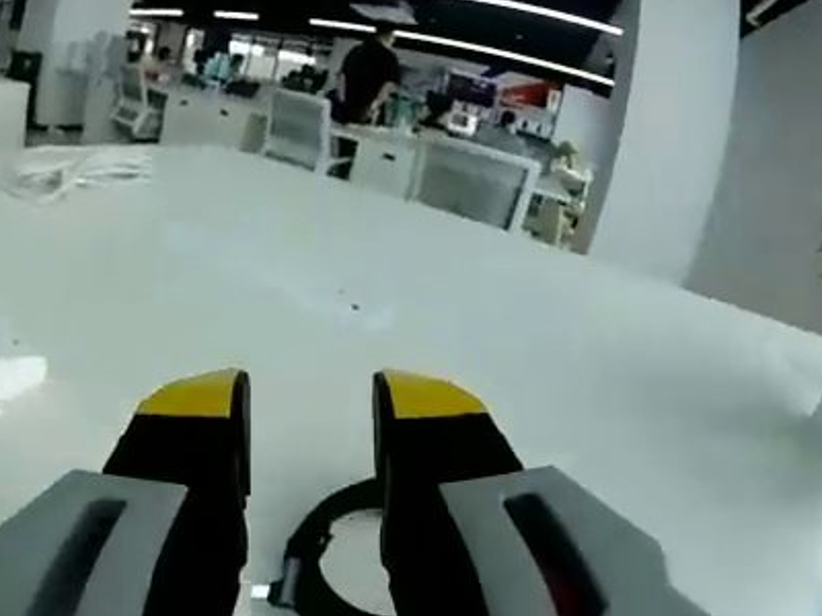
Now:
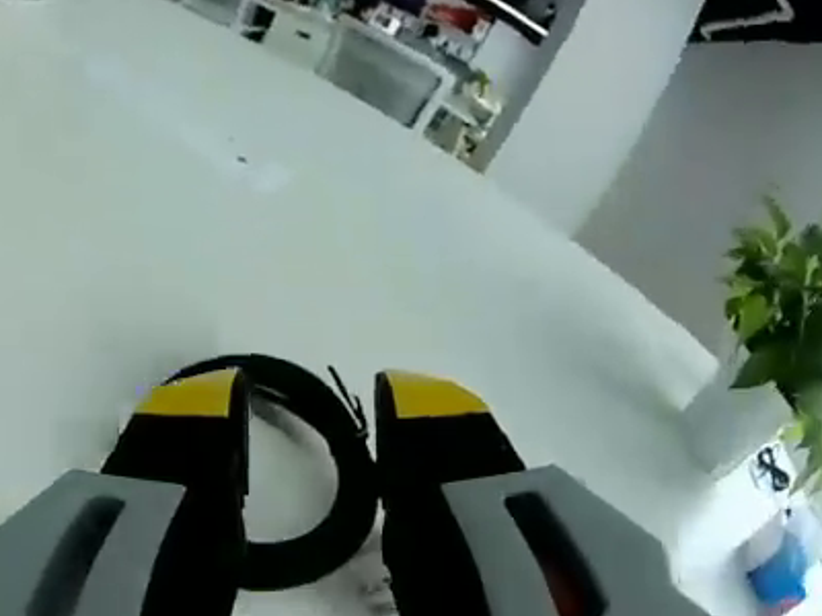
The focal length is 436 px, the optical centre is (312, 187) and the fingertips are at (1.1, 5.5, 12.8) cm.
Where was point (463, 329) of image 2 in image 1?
[577, 414]
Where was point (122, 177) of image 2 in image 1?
[246, 342]
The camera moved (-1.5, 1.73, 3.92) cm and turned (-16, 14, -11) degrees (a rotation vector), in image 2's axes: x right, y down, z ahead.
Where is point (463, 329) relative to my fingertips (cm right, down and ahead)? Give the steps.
Match in image 1: (577, 414)
Lens distortion: too large to triangulate
Estimated depth ≈ 32.7 cm
Right of the camera ≈ 12.3 cm
Down from the camera ≈ 11.6 cm
Offset = (right, down, depth) − fingertips = (12.3, 11.6, 32.7) − (1.1, 5.5, 12.8) = (11.2, 6.1, 19.9) cm
Would the fingertips close on that exact spot? no
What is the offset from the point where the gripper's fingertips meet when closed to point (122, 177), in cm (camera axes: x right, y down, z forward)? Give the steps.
Match in image 1: (246, 342)
Lens distortion: too large to triangulate
Estimated depth ≈ 28.6 cm
Right of the camera ≈ -13.4 cm
Down from the camera ≈ -0.7 cm
Offset = (right, down, depth) − fingertips = (-13.4, -0.7, 28.6) − (1.1, 5.5, 12.8) = (-14.5, -6.2, 15.8) cm
Would the fingertips close on that exact spot? no
